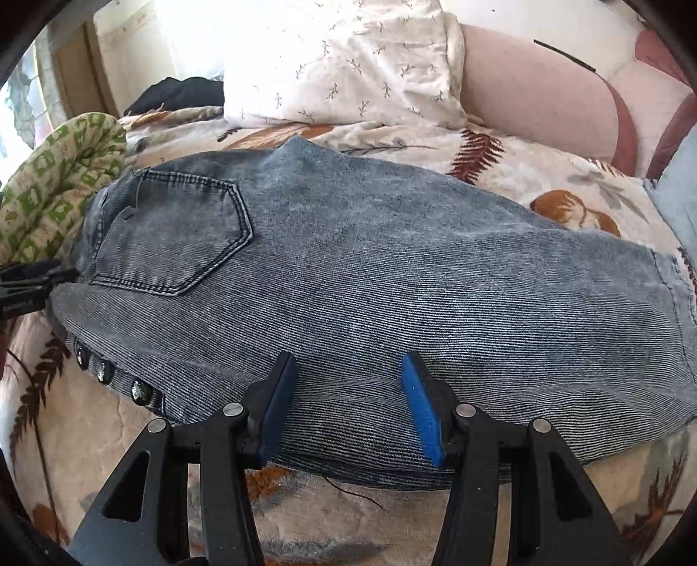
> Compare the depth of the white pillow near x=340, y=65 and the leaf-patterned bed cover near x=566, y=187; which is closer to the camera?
the leaf-patterned bed cover
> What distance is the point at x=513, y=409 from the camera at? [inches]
~3.3 in
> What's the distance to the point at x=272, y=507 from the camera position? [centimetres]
~7.4 cm
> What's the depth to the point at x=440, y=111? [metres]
~0.268 m
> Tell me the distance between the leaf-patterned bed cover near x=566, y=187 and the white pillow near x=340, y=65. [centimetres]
~30.7 cm
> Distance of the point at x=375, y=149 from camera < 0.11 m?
no
